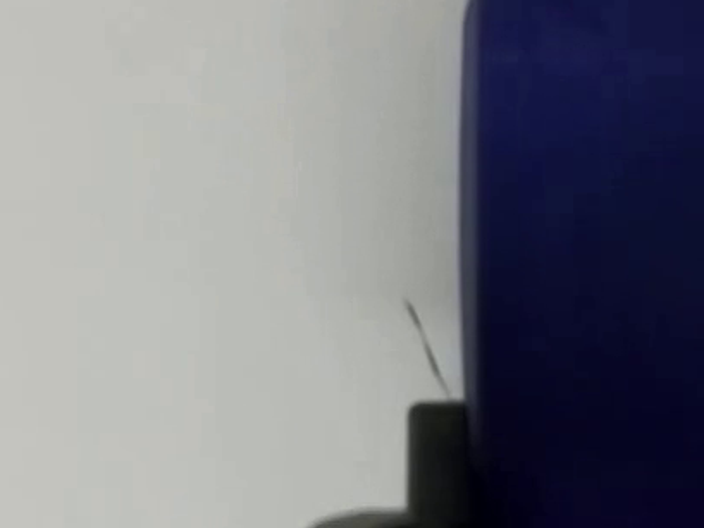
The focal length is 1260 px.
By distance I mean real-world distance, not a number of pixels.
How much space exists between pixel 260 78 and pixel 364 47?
0.65 inches

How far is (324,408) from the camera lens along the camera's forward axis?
202 mm

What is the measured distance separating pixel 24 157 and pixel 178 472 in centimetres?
5.6

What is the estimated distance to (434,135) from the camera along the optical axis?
19.3 centimetres

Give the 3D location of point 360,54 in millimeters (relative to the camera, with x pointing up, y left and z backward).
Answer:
(32, -1, -193)

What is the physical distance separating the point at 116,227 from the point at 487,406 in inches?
3.36

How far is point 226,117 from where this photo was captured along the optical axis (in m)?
0.198

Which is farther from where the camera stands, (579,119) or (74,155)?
(74,155)

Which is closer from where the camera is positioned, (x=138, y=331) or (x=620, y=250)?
(x=620, y=250)

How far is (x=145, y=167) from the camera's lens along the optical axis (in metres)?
0.201

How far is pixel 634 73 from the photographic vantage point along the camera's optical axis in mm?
138

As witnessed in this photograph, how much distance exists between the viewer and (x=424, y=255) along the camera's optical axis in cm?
19.6

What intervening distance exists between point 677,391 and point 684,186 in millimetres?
23

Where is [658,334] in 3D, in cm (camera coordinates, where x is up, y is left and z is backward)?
(-0.8, -3.4, -13.7)

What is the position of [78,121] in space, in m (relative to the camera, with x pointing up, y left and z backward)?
(0.022, 0.042, -0.201)

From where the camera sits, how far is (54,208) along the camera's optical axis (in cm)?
20.4

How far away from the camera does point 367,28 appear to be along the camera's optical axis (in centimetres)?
19.2

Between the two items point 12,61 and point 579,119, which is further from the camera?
point 12,61

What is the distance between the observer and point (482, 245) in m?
0.140
